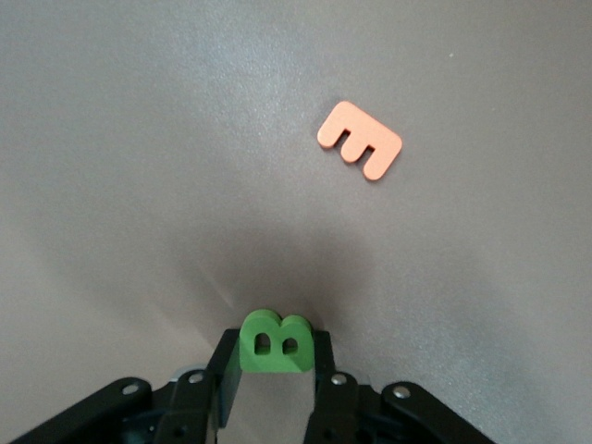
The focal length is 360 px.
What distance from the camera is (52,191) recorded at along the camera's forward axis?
16.0 centimetres

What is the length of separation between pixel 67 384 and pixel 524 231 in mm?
218

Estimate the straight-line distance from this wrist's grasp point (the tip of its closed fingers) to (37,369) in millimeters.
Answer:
113

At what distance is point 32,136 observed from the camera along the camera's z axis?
159 millimetres

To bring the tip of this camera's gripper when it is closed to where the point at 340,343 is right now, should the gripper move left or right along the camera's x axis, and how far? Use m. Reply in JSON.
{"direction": "right", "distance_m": 0.029}

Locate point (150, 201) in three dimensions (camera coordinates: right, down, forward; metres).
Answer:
(-0.066, -0.011, 0.158)

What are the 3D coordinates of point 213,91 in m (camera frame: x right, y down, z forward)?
(-0.037, -0.058, 0.153)

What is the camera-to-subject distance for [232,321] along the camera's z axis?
0.161 meters

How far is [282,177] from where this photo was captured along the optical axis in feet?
0.507

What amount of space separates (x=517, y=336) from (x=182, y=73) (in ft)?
0.604

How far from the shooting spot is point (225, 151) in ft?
0.508

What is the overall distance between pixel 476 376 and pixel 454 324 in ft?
0.084

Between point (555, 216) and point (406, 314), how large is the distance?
0.075 m

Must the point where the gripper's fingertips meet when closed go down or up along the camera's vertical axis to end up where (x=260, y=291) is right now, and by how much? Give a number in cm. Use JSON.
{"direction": "up", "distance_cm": 3.3}

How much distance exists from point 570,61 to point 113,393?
0.208 metres

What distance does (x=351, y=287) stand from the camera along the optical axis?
15.7 centimetres

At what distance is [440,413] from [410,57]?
5.18 inches

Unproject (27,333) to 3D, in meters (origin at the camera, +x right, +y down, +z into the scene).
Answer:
(-0.127, 0.050, 0.166)

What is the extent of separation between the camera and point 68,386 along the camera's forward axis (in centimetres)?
16.7

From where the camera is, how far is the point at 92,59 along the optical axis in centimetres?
15.5

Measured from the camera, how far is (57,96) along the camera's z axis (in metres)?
0.157

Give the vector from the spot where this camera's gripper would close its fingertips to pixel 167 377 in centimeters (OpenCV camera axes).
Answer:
(-5.0, 0.8, 0.0)
